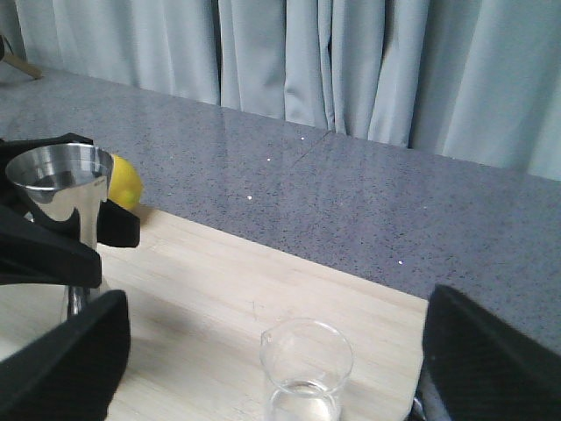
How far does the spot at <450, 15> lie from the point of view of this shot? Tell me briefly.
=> I'd estimate 53.3 cm.
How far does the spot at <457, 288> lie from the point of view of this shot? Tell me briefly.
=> I'd estimate 38.4 cm.
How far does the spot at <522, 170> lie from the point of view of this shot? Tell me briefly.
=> I'd estimate 58.3 cm.
